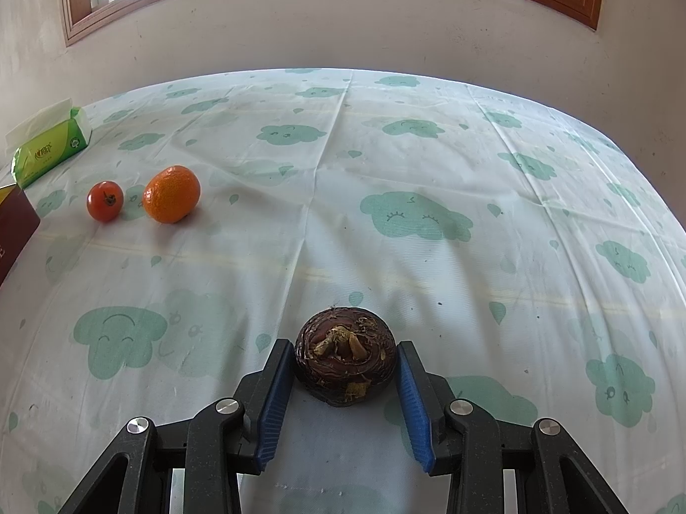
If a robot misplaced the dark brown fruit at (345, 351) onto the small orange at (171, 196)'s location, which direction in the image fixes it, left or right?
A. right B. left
A
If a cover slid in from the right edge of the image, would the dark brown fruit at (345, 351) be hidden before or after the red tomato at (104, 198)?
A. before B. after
A
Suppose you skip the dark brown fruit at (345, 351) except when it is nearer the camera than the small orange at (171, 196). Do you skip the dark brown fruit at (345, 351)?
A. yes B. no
B
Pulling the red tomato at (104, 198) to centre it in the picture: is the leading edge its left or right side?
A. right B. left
A
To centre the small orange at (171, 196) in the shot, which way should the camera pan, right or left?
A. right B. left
B
